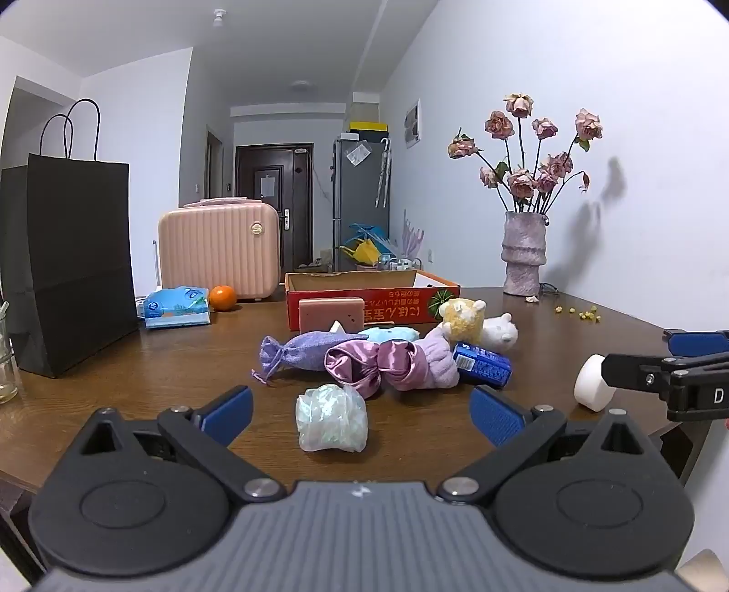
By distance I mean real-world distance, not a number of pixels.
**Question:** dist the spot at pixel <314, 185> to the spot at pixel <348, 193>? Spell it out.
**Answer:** one hundred eighty centimetres

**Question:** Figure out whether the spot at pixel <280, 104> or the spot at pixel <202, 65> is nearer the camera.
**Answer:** the spot at pixel <202, 65>

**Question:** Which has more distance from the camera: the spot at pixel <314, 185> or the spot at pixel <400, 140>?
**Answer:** the spot at pixel <314, 185>

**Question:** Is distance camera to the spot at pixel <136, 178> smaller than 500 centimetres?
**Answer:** yes

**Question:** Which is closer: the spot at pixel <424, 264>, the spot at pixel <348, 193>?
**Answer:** the spot at pixel <424, 264>

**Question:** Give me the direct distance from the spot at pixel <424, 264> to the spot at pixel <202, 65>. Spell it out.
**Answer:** two hundred ninety-seven centimetres

